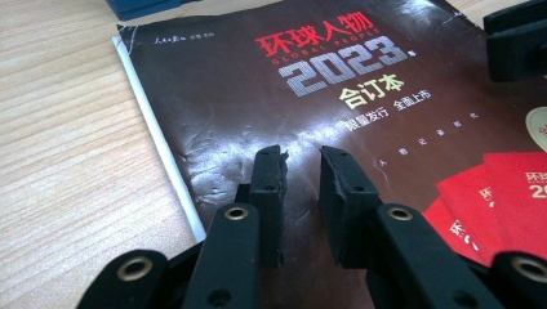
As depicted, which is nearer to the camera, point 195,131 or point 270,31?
point 195,131

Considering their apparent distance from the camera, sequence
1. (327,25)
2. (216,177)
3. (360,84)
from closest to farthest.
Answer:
1. (216,177)
2. (360,84)
3. (327,25)

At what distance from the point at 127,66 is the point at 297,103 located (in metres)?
0.086

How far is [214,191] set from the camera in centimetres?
9.7

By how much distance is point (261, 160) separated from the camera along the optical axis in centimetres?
8.9

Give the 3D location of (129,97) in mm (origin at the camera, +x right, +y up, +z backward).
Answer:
(-69, 27, -133)

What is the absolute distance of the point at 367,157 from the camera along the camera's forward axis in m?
0.114

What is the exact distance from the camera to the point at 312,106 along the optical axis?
13.2cm

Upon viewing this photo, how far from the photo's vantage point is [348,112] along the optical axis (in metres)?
0.132

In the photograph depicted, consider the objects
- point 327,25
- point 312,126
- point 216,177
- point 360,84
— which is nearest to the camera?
point 216,177

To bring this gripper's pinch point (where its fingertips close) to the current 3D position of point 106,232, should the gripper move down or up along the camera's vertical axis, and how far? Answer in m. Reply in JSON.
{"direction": "down", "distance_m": 0.021}

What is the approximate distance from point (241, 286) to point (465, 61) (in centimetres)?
19.2

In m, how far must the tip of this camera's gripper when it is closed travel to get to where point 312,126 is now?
0.023

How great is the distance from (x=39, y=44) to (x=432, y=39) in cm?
23.2

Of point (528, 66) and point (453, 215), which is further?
point (528, 66)

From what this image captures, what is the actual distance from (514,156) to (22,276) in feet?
0.644

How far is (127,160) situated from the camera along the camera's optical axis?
0.118 m

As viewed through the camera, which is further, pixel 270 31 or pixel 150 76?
pixel 270 31

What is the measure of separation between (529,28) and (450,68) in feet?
0.132

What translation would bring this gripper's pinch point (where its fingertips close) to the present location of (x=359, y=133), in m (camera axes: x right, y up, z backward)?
(0.028, 0.017, -0.010)

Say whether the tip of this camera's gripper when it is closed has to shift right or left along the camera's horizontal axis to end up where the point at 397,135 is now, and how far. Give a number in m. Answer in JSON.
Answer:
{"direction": "right", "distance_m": 0.046}

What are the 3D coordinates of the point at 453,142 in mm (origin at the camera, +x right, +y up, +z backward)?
(82, 6, -127)

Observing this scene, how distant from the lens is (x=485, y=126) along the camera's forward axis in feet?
0.449

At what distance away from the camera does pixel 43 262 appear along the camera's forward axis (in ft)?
0.310

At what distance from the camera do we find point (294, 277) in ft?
0.278

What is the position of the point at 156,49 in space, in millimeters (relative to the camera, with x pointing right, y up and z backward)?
(-61, 55, -146)

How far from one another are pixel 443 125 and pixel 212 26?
0.137 m
